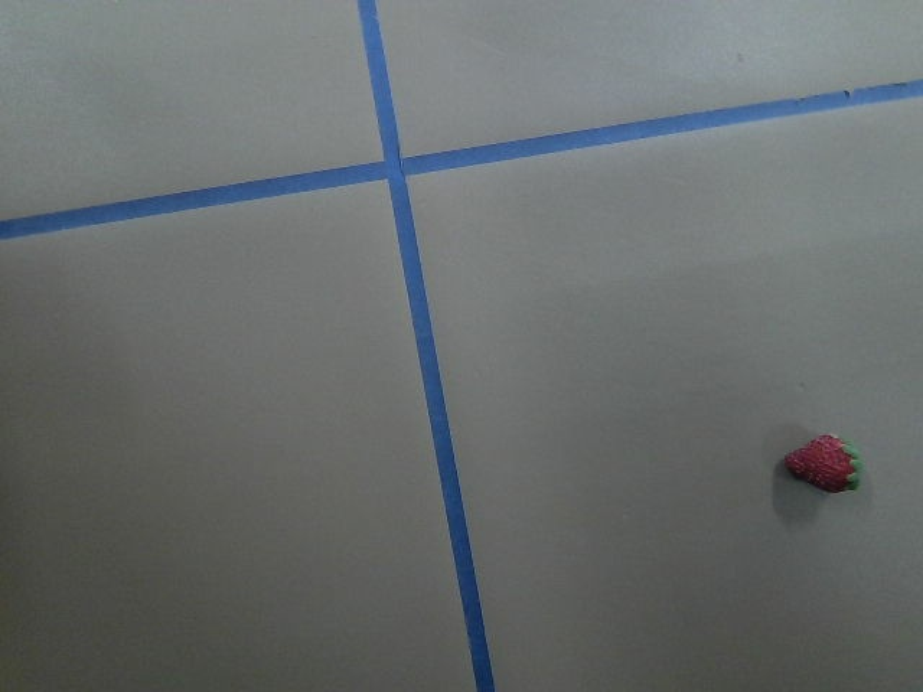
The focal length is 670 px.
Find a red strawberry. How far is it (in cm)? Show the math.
Pixel: (828, 462)
Opposite edges: (815, 484), (837, 438)
Span in pixels = √((837 − 815)² + (484 − 438)²) = 51 px
Actual span ≈ 2.7 cm
Depth = focal length × actual span ÷ span in pixels = 670 × 2.7 ÷ 51 = 35.5 cm
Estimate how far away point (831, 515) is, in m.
0.380
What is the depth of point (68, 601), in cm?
35.4
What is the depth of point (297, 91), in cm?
36.9
